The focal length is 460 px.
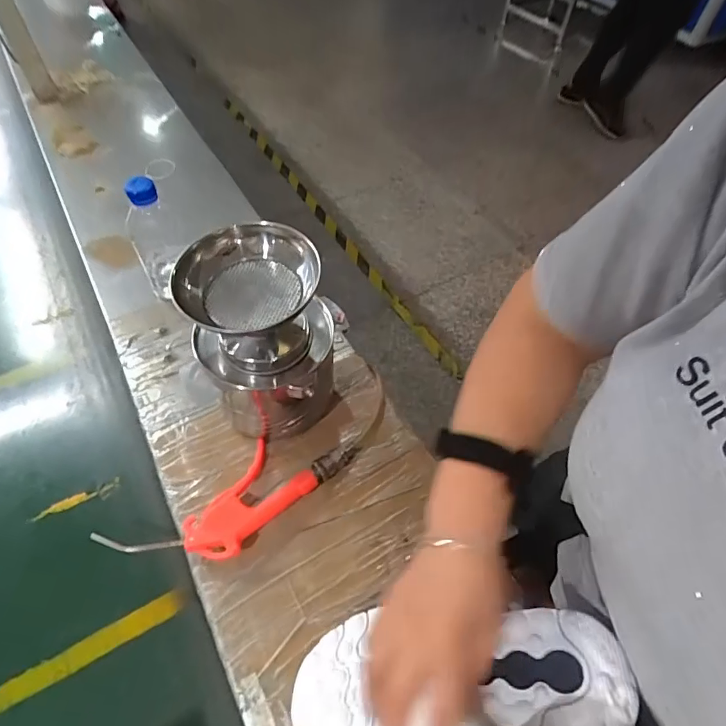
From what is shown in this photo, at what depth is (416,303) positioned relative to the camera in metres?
1.712

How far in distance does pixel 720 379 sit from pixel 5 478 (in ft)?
2.148

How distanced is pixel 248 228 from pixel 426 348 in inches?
46.74

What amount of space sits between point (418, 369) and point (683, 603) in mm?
1298

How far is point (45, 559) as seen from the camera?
517 mm

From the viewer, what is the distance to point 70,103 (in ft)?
3.309

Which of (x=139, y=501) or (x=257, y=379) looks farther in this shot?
(x=139, y=501)

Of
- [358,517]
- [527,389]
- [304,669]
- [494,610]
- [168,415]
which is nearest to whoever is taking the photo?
[494,610]

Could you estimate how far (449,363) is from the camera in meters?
1.517

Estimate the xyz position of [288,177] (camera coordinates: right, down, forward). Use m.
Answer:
(-0.390, -0.974, 2.427)

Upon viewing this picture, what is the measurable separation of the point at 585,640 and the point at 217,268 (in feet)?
1.357

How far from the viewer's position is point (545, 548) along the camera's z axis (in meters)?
0.571

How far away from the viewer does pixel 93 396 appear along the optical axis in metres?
0.580

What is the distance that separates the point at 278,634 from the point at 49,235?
726 mm

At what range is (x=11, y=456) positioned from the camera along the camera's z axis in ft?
1.752

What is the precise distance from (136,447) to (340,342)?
10.89 inches

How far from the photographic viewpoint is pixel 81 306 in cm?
65.7

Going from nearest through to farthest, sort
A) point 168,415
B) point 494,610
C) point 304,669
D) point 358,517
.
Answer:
point 494,610 → point 304,669 → point 358,517 → point 168,415

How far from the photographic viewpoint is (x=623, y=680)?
301 mm

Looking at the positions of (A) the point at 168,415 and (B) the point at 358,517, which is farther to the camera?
(A) the point at 168,415

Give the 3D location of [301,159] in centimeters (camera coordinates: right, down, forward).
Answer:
(-32.0, -106.4, 240.9)

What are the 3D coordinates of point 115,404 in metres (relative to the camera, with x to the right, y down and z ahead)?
(-0.304, 0.051, 0.566)

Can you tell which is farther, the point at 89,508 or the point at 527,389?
the point at 89,508
